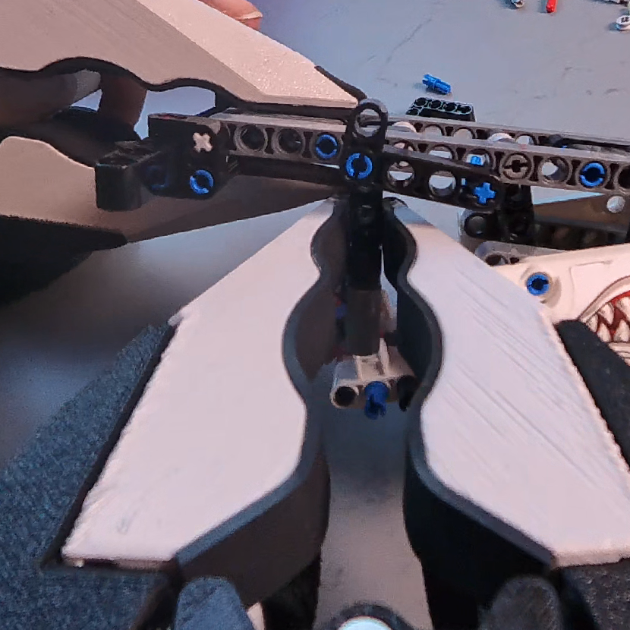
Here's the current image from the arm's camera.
how far away is the spot at pixel (598, 505) from the camera in this shot
Tell me briefly. -> Estimated at 6.8 centimetres.
how far away is the spot at pixel (216, 298) from the camera in this shot
Tell me briefly. -> Estimated at 10.3 centimetres.
how far away is the spot at pixel (196, 41) from the camera in this shot
Tell me briefly. -> Estimated at 14.2 centimetres.
